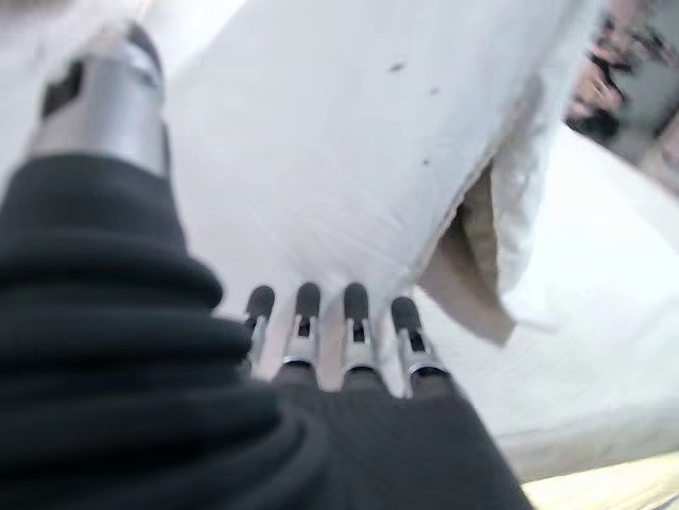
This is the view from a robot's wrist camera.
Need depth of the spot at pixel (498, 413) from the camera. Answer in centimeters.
approximately 38.0 centimeters
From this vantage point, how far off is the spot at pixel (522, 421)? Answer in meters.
approximately 0.386 meters
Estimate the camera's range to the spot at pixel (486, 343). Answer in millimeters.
approximately 415 millimeters
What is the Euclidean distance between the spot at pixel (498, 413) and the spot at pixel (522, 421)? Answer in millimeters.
approximately 33 millimeters
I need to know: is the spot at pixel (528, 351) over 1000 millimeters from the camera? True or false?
false
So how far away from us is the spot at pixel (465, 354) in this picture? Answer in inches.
approximately 15.9 inches
